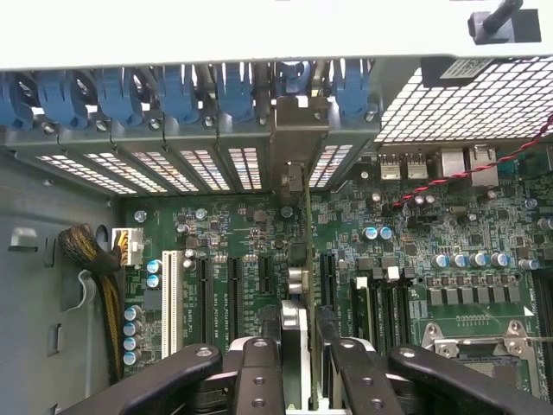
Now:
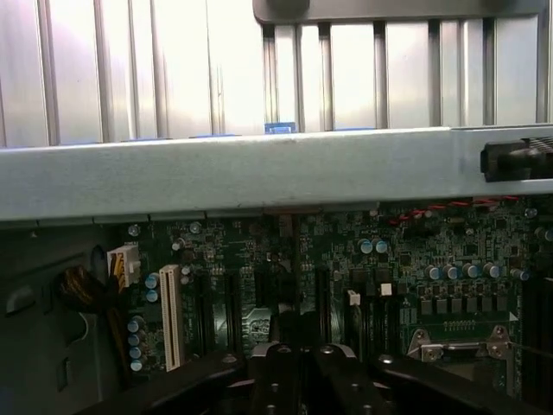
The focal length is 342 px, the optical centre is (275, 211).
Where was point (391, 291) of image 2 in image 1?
[399, 275]
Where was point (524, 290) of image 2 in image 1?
[536, 283]
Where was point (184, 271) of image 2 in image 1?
[187, 254]
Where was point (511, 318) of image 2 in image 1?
[527, 313]
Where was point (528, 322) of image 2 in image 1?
[544, 317]
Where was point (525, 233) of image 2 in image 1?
[528, 224]
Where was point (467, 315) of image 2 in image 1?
[479, 307]
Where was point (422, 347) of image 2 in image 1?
[435, 342]
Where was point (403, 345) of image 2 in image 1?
[414, 341]
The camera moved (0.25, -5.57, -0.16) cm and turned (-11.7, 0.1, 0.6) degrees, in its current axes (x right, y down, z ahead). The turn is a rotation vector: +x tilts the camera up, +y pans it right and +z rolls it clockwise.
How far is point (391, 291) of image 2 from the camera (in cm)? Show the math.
Same point in image 1: (399, 275)
Lens distortion: small
Corrected for the turn = (399, 275) rotated by (11.7, -0.1, -0.6) degrees = (397, 203)
Parallax in y = 203 - 291 = -88 px
Pixels from centre = 203 - 211 = -8 px
Depth = (focal length * move down - pixels from centre * move ahead) / parallax = (342 * (-5.57) - (-8) * (-0.16)) / (-88) = (-1904.94 - 1.28) / (-88) = -1906.22 / (-88) = 21.7 cm
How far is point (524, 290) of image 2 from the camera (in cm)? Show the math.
Same point in image 1: (536, 283)
Lens distortion: small
Corrected for the turn = (536, 283) rotated by (11.7, -0.1, -0.6) degrees = (530, 209)
Parallax in y = 209 - 290 = -81 px
Pixels from centre = 209 - 211 = -2 px
Depth = (focal length * move down - pixels from centre * move ahead) / parallax = (342 * (-5.57) - (-2) * (-0.16)) / (-81) = (-1904.94 - 0.32) / (-81) = -1905.26 / (-81) = 23.5 cm
